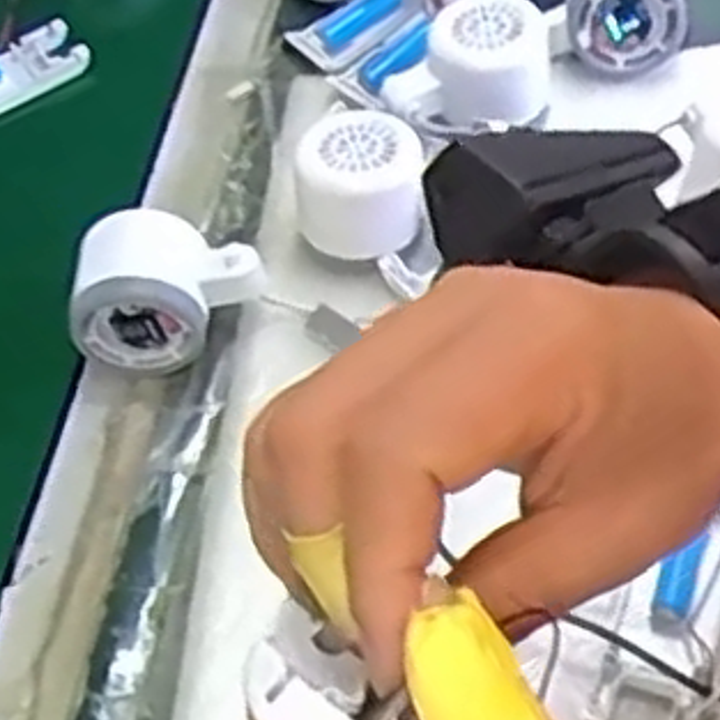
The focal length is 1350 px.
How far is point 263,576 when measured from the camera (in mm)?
532

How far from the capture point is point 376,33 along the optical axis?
71.9 cm

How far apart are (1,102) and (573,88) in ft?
1.03

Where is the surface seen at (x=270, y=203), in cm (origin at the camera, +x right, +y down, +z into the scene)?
(-4.3, -7.6, 65.3)

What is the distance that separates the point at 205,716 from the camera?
50.5cm

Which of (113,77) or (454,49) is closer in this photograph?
(454,49)

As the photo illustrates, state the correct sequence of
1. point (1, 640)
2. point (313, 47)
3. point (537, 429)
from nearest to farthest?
1. point (537, 429)
2. point (1, 640)
3. point (313, 47)

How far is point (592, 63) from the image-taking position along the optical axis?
27.11 inches

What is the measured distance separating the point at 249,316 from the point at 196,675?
0.546ft

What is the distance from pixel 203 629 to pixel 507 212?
27.1 centimetres

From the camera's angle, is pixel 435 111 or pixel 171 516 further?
pixel 435 111

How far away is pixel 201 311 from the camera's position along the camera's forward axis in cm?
59.3

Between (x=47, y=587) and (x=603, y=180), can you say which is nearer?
(x=603, y=180)

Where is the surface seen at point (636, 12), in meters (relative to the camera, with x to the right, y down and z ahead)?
(0.137, -0.173, 0.668)

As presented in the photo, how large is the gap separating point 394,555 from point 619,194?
0.13 meters

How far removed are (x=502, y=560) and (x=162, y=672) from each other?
0.29m

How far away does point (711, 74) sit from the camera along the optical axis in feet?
2.25

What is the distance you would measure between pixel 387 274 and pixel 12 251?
1.052ft

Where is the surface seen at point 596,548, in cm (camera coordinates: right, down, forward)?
(4.6, 3.7, 26.4)

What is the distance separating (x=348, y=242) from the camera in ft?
1.97

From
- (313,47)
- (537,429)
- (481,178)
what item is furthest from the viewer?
(313,47)

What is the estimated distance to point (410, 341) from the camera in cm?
26.1

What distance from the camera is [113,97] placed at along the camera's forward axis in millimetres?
786
